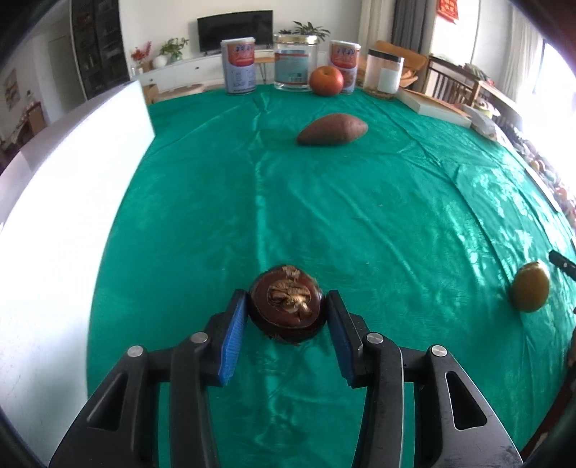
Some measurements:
Query: depth check: the green cloth near x=324, y=216 beyond the surface at x=260, y=67? (yes/no)
If something is missing from the image, reply 'skip'.
Result: no
Query: The mangosteen — depth (m)? If something is missing from the image, reply 'skip'.
Result: The camera is 0.101 m from the mangosteen.
Query: Is it the surface at x=330, y=353 or the surface at x=166, y=228 that's farther from the camera?
Result: The surface at x=166, y=228 is more distant.
